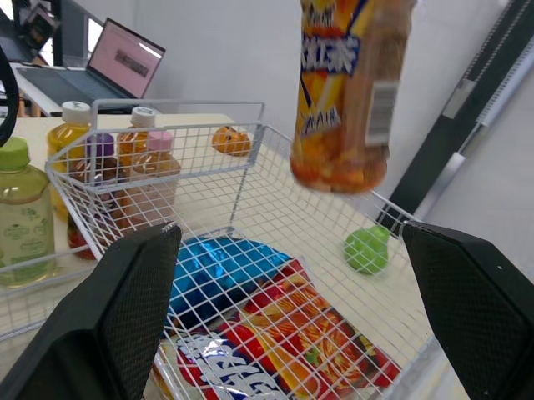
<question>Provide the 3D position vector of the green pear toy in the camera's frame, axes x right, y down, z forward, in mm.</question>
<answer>162, 66, 525</answer>
